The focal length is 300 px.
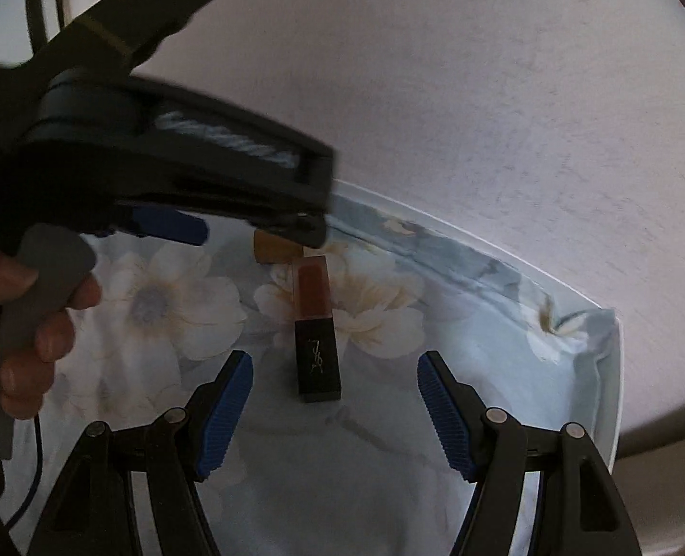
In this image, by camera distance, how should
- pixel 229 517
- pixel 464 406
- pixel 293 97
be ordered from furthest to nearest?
pixel 293 97 > pixel 229 517 > pixel 464 406

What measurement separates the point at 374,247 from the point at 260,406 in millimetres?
122

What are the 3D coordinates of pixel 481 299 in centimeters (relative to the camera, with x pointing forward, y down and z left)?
(17.8, 1.4, -9.1)

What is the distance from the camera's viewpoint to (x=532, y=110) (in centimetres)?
9.5

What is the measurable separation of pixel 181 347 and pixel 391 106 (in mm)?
179

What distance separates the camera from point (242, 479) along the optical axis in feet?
0.383

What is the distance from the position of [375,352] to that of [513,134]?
0.437 feet

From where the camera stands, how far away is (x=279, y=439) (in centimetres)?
13.0

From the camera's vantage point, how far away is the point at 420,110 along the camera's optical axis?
127 mm

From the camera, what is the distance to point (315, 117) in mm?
160

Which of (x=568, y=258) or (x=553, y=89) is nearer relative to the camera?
(x=553, y=89)

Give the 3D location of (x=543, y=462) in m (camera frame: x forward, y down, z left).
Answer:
(0.058, 0.054, -0.059)

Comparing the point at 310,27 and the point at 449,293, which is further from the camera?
the point at 449,293

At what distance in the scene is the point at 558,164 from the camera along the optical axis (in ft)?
0.340

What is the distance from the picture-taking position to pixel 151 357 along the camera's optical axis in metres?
0.147

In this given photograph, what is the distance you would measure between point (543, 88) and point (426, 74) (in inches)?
2.19

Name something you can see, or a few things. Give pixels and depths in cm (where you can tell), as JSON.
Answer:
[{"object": "lipstick", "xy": [315, 331]}, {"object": "cylinder", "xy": [275, 247], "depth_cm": 18.1}]

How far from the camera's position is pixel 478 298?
179mm
